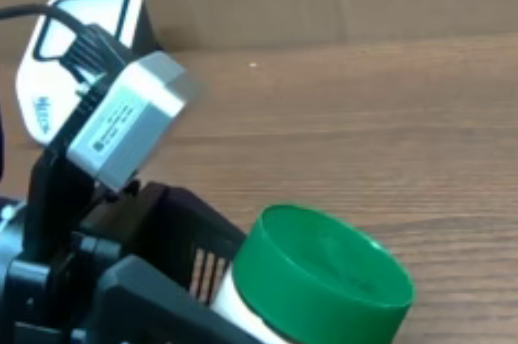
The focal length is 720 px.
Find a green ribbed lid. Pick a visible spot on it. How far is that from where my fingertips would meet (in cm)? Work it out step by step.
Where the fingertips would meet: pixel (344, 332), depth ≈ 9.5 cm
Green ribbed lid: pixel (320, 281), depth ≈ 23.8 cm
Ahead = object depth − fingertip depth = 23.8 − 9.5 = 14.3 cm
Right of the fingertips ≈ -0.8 cm
Down from the fingertips ≈ 3.5 cm
Straight-line distance = √(ahead² + right² + down²) = √(14.3² + (-0.8)² + 3.5²) = 14.7 cm
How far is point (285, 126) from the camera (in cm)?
53.1
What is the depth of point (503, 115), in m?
0.50
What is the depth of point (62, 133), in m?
0.23
